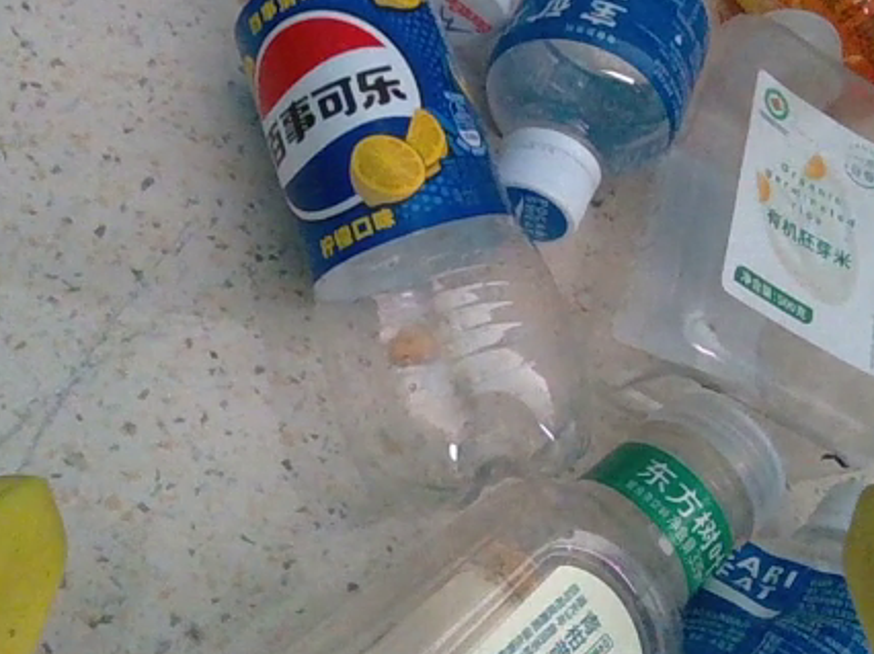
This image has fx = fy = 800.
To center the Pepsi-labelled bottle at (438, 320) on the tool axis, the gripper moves 0.004 meters to the left and 0.032 meters down.
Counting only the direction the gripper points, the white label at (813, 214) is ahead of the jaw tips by 0.159 meters.
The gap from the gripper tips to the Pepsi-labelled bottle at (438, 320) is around 0.097 meters.
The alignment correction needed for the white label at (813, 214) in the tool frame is 0.113 meters to the right and 0.037 meters down.
